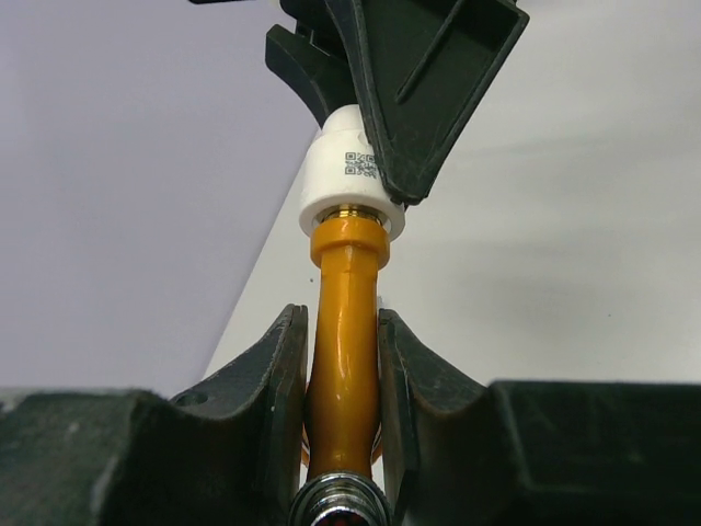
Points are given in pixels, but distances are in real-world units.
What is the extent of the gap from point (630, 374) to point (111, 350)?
0.66 m

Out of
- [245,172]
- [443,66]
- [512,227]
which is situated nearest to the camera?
[443,66]

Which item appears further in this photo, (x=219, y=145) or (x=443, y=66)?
(x=219, y=145)

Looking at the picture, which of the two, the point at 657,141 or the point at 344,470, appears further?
the point at 657,141

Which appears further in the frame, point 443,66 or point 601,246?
point 601,246

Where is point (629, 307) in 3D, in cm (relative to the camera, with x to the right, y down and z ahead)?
(24.6, 3.7, 37.7)

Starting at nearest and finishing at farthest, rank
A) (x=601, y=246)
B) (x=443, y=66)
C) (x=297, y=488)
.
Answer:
(x=297, y=488) → (x=443, y=66) → (x=601, y=246)

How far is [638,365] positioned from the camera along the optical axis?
0.35m

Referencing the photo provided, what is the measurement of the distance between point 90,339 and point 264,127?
461mm

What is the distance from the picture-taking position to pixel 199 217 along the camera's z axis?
72.5 cm

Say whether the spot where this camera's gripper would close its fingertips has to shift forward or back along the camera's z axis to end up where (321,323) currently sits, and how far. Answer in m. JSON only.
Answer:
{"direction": "back", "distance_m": 0.021}

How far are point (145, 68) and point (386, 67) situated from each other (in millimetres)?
638

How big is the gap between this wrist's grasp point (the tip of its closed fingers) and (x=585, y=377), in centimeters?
31.8

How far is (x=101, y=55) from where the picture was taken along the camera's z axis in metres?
0.60

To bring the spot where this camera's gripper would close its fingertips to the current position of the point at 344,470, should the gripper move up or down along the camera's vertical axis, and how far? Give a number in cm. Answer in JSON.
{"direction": "down", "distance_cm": 3.0}

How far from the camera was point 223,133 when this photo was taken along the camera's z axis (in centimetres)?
74.4

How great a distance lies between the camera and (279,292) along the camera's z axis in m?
0.71

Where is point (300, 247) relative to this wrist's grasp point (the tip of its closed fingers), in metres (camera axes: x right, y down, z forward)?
(-0.083, -0.050, 0.583)

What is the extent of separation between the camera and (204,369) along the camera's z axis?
753 mm

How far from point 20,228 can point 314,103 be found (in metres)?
0.54

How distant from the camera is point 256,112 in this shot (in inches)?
30.95

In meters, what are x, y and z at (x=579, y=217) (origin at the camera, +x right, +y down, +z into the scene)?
(0.237, -0.050, 0.443)

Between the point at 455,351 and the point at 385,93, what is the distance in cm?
37.1

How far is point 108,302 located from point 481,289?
1.736ft

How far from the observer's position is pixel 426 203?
590 millimetres

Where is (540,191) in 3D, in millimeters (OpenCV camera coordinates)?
(215, -84, 486)

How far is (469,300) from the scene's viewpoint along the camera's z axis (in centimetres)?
48.2
